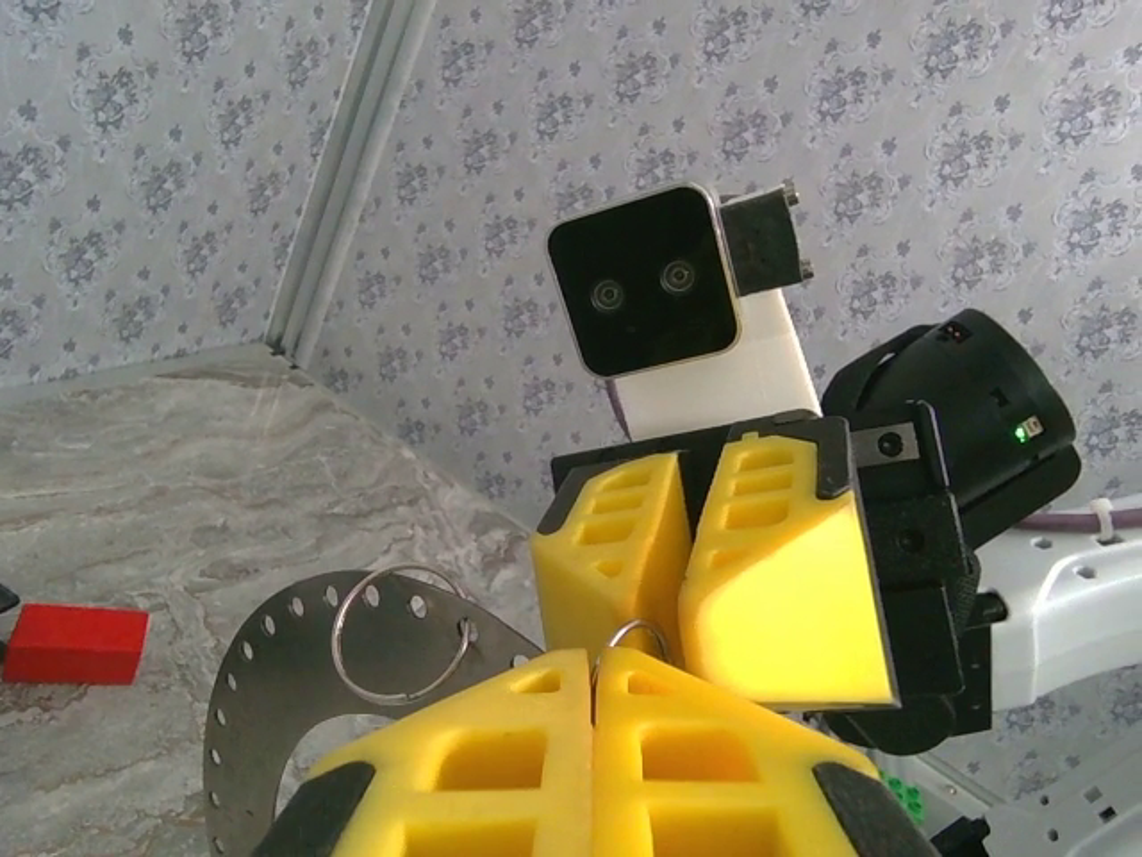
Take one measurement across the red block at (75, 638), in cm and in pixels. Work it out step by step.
Real size ≈ 4.2 cm
Endpoints: (73, 683), (77, 605)
Size in the image = √((77 - 73)² + (683 - 605)²) = 78 px
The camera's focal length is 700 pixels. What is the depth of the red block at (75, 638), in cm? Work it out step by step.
Depth = focal length × real size / size in the image = 700 × 4.2 / 78 = 37.7 cm
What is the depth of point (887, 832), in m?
0.053
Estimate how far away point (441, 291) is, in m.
0.774
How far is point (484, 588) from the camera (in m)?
0.608
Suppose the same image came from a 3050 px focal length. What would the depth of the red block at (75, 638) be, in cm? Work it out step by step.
Depth = focal length × real size / size in the image = 3050 × 4.2 / 78 = 164.2 cm
